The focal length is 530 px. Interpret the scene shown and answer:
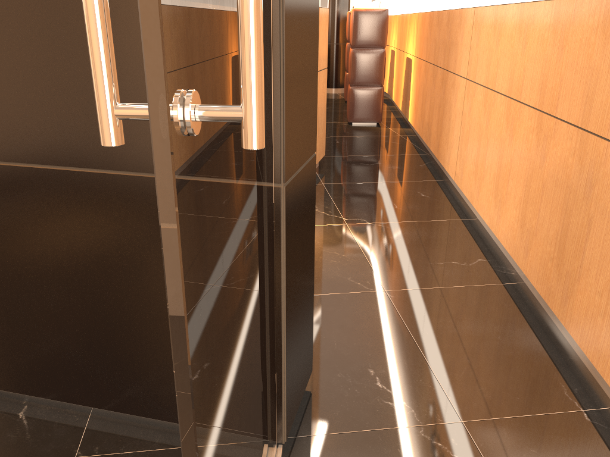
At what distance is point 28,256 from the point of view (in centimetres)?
170

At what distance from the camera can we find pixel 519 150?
2.93m

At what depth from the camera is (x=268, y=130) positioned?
49.0 inches

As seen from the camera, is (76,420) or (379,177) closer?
(76,420)

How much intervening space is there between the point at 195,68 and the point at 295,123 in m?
0.90

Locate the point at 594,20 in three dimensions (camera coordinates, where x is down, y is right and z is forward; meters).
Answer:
(-0.84, 1.16, 2.12)

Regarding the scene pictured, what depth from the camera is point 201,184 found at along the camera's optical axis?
1.99 feet

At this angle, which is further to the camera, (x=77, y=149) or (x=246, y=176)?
(x=77, y=149)

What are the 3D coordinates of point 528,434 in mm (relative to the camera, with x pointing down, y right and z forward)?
(721, 782, 1851)

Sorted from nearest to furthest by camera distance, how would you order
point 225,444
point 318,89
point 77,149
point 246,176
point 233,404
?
point 225,444 < point 233,404 < point 246,176 < point 77,149 < point 318,89

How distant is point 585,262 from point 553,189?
0.46 meters

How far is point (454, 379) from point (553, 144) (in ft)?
3.94

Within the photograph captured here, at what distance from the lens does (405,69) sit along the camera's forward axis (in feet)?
24.8

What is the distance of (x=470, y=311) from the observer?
8.64ft

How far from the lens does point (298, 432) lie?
185 cm

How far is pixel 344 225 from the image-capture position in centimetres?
372

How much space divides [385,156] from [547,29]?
3.10 m

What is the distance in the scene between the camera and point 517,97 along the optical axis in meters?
2.98

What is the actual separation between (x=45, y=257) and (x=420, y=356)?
1523mm

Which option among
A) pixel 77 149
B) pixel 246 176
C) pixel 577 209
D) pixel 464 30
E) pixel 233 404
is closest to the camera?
pixel 233 404

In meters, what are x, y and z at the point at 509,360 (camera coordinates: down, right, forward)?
(0.56, 0.87, 2.25)

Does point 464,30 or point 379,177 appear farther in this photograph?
point 379,177

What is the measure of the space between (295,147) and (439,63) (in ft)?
13.6
